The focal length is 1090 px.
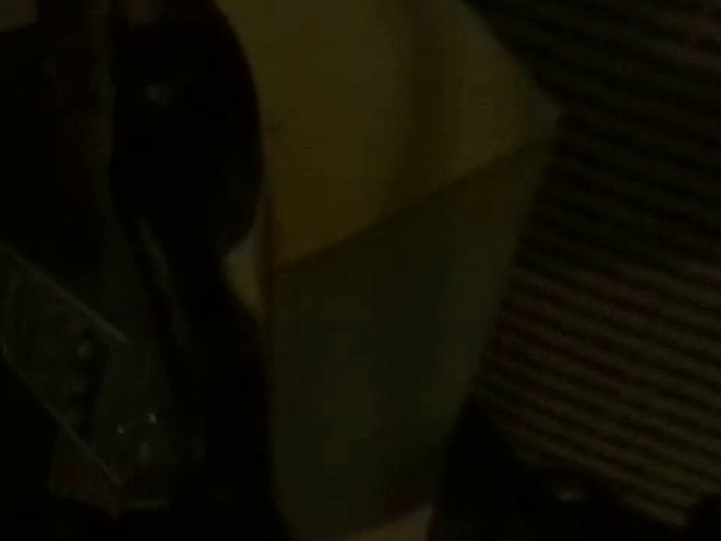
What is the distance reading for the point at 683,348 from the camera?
0.715 feet

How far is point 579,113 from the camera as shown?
0.675ft

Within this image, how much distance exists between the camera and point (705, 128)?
0.653 feet

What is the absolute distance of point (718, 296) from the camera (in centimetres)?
21.1

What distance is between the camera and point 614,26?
0.197 metres

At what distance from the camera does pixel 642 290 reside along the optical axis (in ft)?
0.707

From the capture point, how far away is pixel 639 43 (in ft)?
0.645

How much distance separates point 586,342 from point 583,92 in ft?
0.164

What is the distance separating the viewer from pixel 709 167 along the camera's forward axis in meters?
0.201

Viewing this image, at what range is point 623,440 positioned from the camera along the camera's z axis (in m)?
0.231

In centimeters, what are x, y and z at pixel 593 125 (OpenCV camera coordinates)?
(4.0, -2.5, 20.6)

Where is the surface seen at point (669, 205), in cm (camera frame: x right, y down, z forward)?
(5.3, -1.1, 20.7)

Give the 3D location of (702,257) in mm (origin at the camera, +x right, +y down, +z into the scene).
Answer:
(59, -2, 209)
